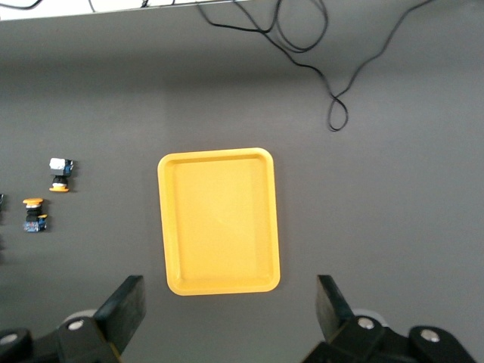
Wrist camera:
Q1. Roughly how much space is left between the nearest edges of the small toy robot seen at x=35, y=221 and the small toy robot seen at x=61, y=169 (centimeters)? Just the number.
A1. 4

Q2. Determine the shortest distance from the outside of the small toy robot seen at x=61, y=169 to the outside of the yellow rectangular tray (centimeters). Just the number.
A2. 23

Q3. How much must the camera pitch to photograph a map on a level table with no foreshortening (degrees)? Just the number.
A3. 4

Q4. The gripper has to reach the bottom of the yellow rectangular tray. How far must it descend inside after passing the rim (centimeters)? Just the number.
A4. 3

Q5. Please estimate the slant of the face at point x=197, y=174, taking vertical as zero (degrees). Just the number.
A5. 90

